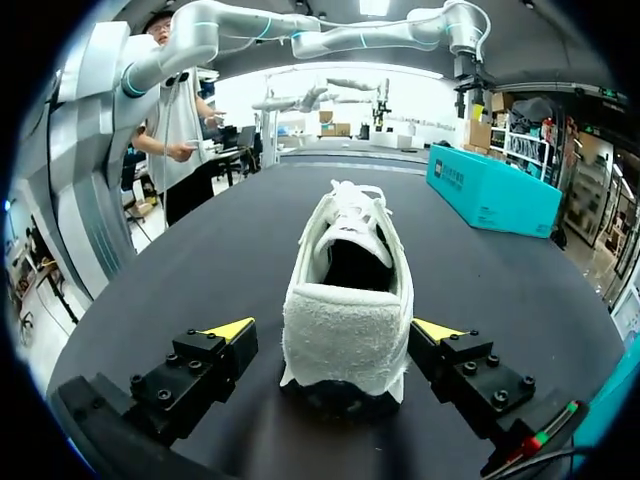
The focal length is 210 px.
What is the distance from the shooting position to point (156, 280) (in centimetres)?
22.7

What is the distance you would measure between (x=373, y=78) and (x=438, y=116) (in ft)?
10.240

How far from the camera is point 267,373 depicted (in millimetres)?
145

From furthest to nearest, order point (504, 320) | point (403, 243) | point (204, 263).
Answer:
point (403, 243)
point (204, 263)
point (504, 320)

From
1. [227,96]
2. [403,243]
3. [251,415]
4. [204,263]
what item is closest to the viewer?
[251,415]

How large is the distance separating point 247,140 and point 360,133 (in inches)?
79.38

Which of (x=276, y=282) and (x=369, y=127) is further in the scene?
(x=369, y=127)

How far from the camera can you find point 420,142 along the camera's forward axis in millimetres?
2117

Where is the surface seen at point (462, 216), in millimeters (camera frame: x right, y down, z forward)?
(295, -69, 415)

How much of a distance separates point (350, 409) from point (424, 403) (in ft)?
0.192

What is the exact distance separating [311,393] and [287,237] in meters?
0.244

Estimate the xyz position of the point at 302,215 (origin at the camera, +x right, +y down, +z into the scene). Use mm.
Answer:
(-61, -61, 406)

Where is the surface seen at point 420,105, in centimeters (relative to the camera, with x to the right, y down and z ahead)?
(178.5, -290.5, 335.4)

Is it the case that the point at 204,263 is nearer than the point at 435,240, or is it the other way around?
the point at 204,263

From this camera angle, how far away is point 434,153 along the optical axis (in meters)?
0.580

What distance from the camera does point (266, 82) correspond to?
1.527 metres

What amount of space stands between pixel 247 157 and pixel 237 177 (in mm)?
1580

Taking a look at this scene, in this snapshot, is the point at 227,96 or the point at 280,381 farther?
the point at 227,96

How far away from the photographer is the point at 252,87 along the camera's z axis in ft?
10.287

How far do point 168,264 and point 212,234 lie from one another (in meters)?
0.105

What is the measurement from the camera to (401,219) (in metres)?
0.397

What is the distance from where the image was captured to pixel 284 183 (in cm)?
60.9

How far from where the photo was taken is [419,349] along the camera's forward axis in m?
0.086
